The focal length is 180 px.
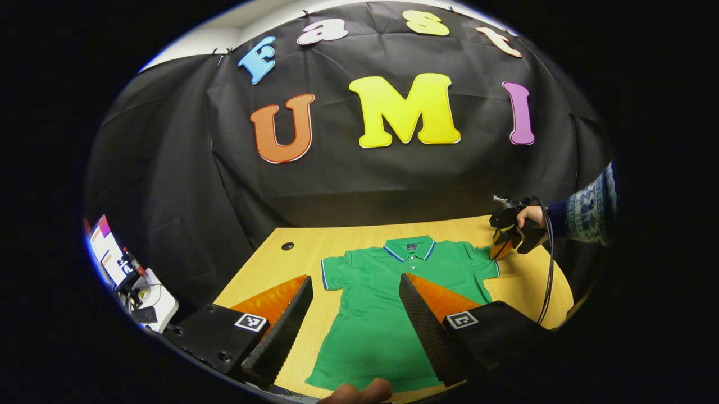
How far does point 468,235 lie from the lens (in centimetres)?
53.2

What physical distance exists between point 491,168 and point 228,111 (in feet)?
3.830

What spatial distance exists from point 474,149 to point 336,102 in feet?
1.665

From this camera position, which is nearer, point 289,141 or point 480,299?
point 480,299

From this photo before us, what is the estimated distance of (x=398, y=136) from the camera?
0.535m

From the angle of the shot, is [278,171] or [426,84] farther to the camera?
[278,171]

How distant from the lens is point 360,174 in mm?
614

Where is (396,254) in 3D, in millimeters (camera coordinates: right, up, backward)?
(120, -170, -527)

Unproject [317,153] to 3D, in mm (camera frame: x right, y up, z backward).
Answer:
(-145, 214, -608)

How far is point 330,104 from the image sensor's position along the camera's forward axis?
0.529 metres

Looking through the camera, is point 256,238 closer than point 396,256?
No

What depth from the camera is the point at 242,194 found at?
738 mm

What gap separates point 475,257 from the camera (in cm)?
42.4

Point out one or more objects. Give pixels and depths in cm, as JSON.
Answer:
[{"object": "tabletop", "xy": [314, 241], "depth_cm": 66.1}, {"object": "green shirt", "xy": [387, 297], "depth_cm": 38.1}]

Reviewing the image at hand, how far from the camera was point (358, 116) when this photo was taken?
532mm

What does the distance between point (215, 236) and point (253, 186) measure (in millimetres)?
362

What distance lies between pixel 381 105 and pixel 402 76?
0.152 meters

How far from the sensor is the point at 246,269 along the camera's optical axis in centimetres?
52.9
